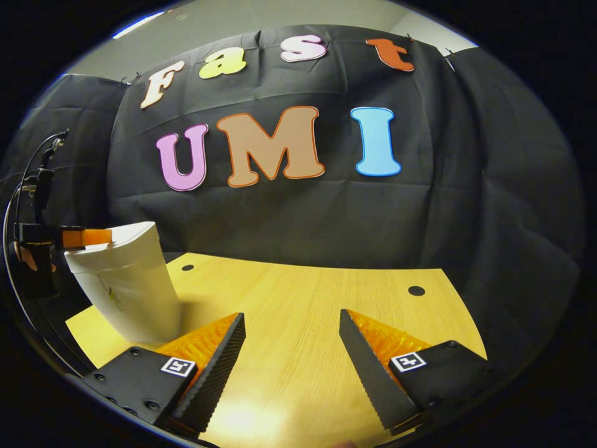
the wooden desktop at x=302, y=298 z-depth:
51.4 centimeters
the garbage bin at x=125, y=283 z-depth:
24.6 centimeters
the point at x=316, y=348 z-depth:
33.1 centimeters
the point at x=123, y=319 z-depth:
24.9 centimeters
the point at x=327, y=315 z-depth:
43.7 centimeters
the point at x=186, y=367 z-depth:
5.7 centimeters
